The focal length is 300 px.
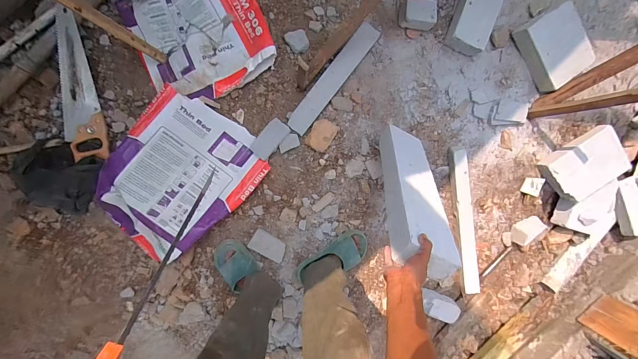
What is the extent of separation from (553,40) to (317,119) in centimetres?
90.0

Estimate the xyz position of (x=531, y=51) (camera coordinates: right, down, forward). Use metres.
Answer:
(0.783, -0.470, 1.112)

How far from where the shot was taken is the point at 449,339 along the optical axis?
1.282 metres

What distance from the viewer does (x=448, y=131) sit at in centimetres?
114.5

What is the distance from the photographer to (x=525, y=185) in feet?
4.026

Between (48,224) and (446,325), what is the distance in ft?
5.004

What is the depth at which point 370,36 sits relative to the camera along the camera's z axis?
103.5 centimetres

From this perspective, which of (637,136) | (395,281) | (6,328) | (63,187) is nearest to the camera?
(395,281)

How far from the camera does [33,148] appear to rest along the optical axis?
2.934 ft

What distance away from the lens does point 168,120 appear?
93.8cm

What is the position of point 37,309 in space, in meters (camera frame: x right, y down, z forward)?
(-0.950, 0.439, 1.017)

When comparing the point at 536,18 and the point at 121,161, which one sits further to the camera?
the point at 536,18

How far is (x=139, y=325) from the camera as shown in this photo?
3.514 feet

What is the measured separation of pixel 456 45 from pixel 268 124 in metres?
0.720

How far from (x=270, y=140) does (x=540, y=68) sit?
1.036m

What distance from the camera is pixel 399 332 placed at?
0.456 m

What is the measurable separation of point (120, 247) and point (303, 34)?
0.952 meters

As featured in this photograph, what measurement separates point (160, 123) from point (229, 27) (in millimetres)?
382

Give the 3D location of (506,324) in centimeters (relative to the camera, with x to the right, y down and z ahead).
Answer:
(82.6, 63.8, 133.2)

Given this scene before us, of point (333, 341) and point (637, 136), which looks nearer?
point (333, 341)

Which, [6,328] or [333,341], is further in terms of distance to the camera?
[6,328]

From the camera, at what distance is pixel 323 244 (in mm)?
1137

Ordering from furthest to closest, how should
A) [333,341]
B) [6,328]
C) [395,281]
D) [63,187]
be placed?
[6,328] > [63,187] > [333,341] > [395,281]
